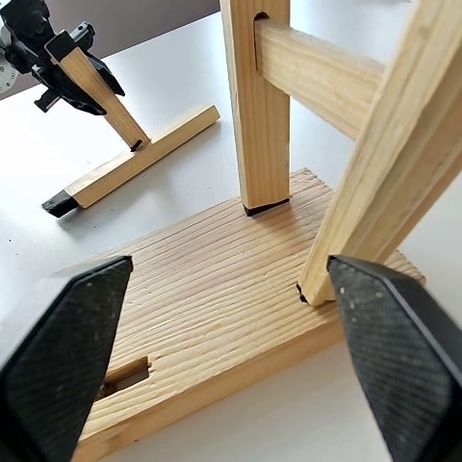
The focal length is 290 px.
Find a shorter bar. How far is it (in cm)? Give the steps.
Pixel: (101, 182)
Edge pixels: (51, 213), (216, 108)
Size in the image = sqrt((216 - 51)^2 + (213 - 108)^2) = 196 px
Real size: about 22.6 cm
Depth = focal length * real size / size in the image = 290 * 22.6 / 196 = 33.4 cm
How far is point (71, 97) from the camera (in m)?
0.305
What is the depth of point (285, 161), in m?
0.204
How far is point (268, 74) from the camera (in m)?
0.158
